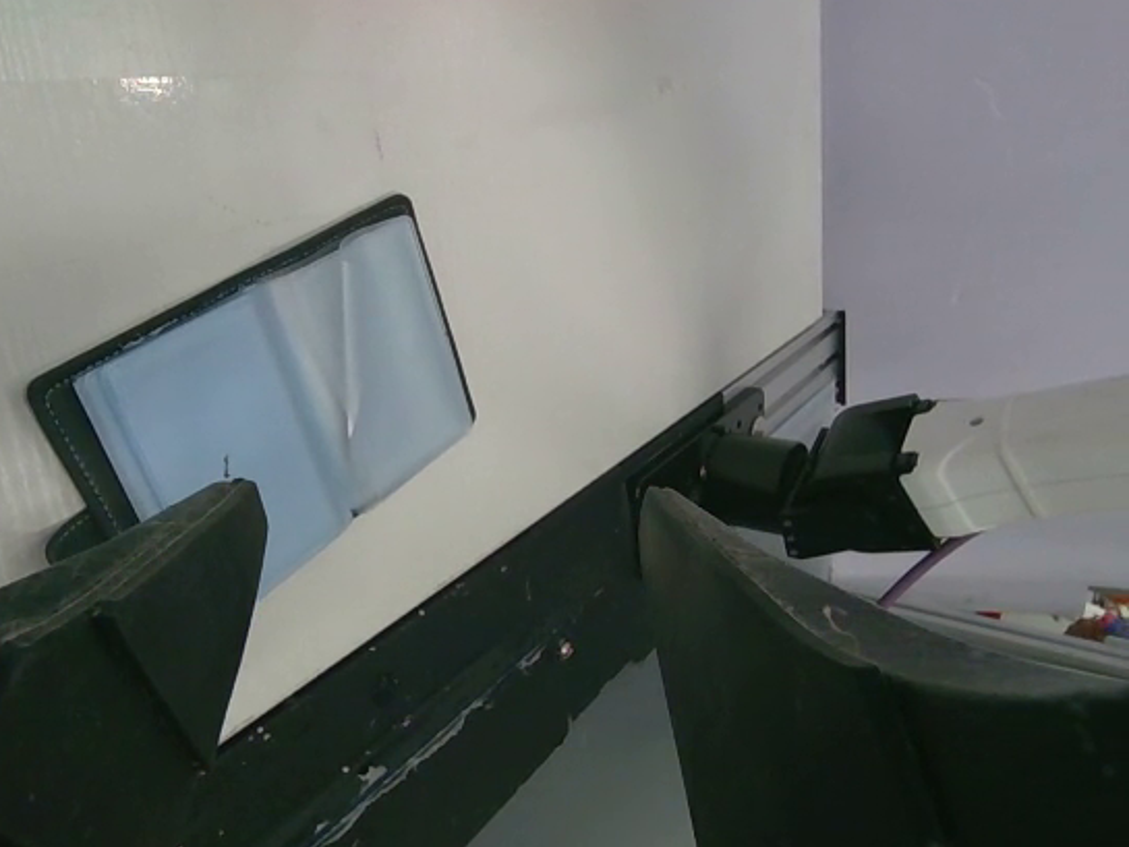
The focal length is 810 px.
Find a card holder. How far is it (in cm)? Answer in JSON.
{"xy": [307, 377], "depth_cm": 28.0}
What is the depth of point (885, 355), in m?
0.748
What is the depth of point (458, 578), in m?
0.374
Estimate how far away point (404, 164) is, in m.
0.318
